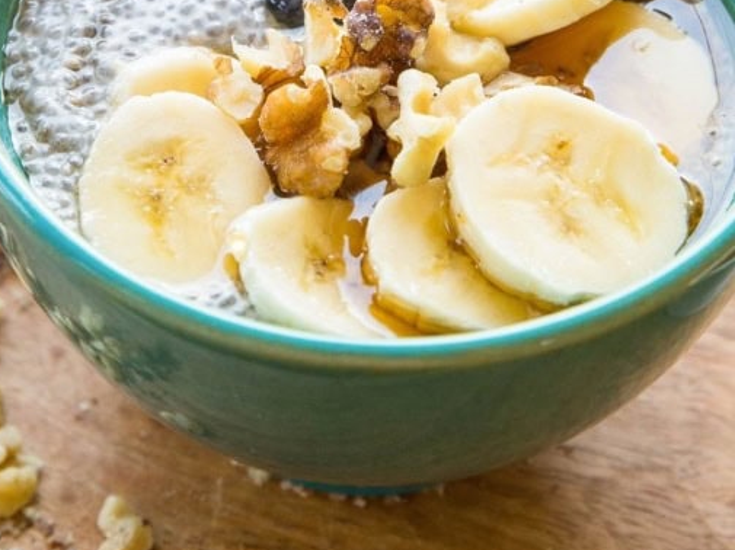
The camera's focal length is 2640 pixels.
Ignore everything else; how wide is the chopped walnut at pixel (307, 137)?
1.5 centimeters.

The banana slice at pixel (562, 197): how wide?
3.2 centimeters.

Find the real distance, not the image one, between the chopped walnut at pixel (307, 137) and the banana slice at pixel (562, 197).
3.4 centimeters.

